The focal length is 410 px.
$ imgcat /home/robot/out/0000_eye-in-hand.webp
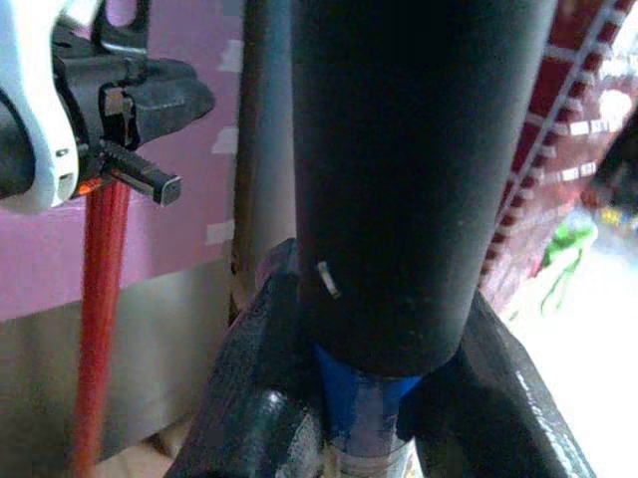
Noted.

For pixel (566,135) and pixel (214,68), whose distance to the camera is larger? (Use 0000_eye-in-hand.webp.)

pixel (214,68)

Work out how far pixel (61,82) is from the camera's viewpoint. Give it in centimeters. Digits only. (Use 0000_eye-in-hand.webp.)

14.4

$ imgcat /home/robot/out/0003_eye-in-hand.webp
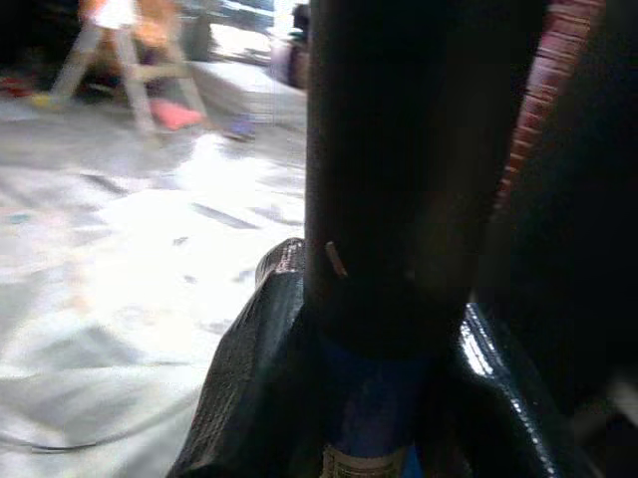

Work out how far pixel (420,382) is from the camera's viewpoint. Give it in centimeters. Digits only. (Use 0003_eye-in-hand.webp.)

6.3

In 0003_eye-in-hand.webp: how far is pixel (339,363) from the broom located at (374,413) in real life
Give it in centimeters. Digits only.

1.2

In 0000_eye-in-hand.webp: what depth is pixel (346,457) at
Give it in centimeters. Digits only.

7.3

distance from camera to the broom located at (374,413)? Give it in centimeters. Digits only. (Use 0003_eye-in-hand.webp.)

6.5

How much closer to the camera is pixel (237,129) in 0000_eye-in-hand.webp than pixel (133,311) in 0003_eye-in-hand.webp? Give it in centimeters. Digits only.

60.2

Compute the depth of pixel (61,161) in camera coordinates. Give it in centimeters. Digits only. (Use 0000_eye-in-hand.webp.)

14.7

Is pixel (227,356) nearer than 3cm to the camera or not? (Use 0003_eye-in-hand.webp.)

no

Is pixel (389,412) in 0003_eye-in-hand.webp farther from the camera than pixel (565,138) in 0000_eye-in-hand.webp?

no

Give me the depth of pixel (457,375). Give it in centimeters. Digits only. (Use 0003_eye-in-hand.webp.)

5.9

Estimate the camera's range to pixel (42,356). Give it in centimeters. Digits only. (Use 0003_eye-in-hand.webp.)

93.3

